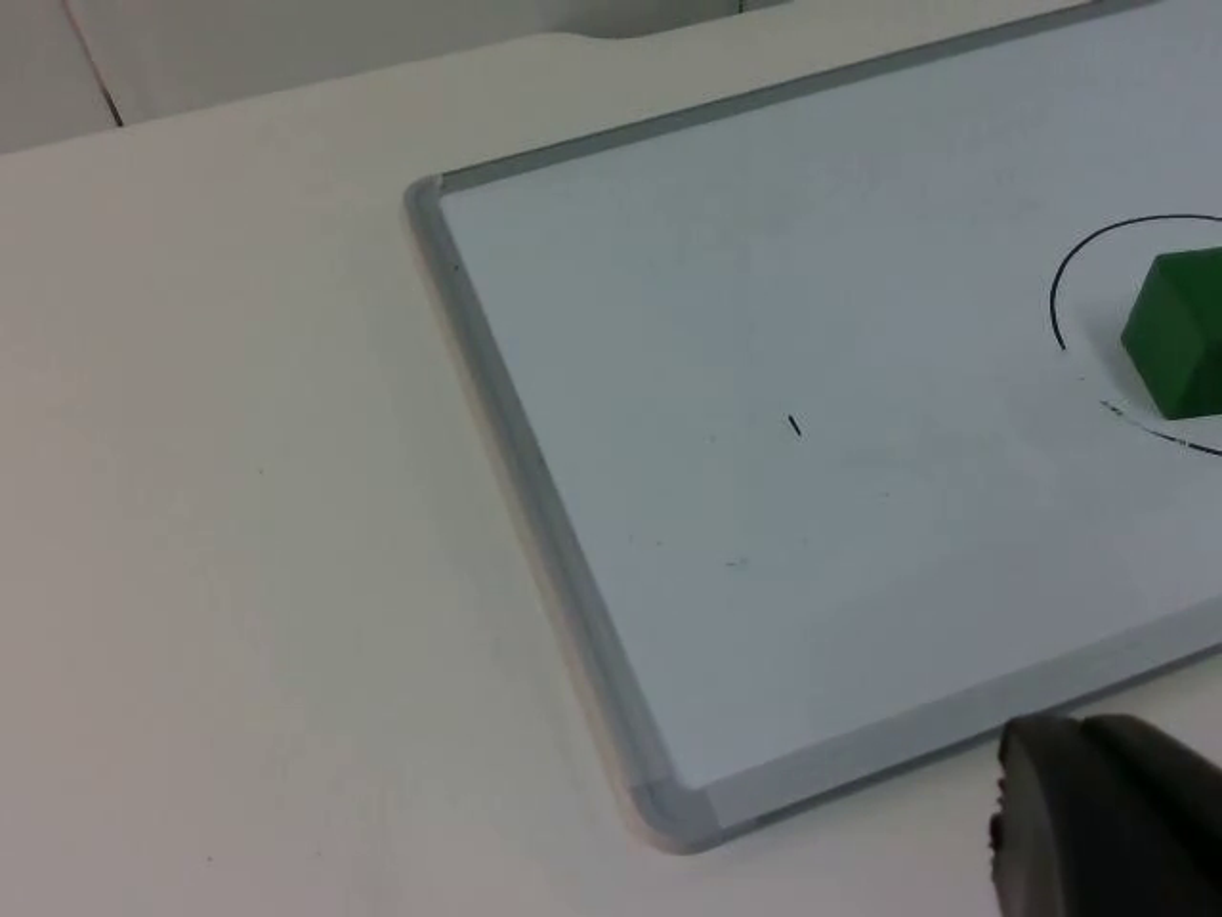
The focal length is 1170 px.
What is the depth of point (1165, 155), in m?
0.61
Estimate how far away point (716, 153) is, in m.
0.64
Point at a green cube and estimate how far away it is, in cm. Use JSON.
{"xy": [1173, 333], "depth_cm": 48.5}
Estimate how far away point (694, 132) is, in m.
0.65
